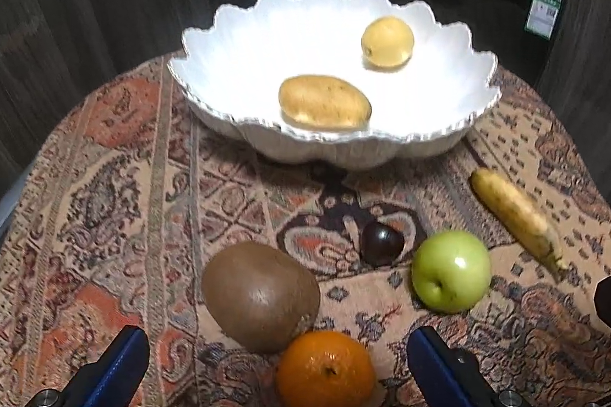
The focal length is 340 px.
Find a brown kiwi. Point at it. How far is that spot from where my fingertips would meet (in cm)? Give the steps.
Where the fingertips would meet: at (276, 323), depth ≈ 13.1 cm
Brown kiwi: at (260, 296), depth ≈ 15.6 cm
Forward = object depth - fingertip depth = 15.6 - 13.1 = 2.5 cm
Right of the fingertips ≈ -0.8 cm
Down from the fingertips ≈ -0.6 cm
Straight-line distance = √(forward² + right² + down²) = √(2.5² + (-0.8)² + (-0.6)²) = 2.7 cm
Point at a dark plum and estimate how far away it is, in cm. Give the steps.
Pixel: (382, 242)
Edges: (371, 266), (388, 225)
Apparent size = √((388 - 371)² + (266 - 225)²) = 44 px
Physical size ≈ 2.7 cm
Distance = focal length × physical size / apparent size = 340 × 2.7 / 44 = 20.9 cm
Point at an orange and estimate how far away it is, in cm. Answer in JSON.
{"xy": [326, 376], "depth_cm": 14.0}
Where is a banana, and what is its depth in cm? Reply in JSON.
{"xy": [519, 219], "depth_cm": 19.2}
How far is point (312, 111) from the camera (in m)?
0.251
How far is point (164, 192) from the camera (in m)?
0.255
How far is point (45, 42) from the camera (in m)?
0.320
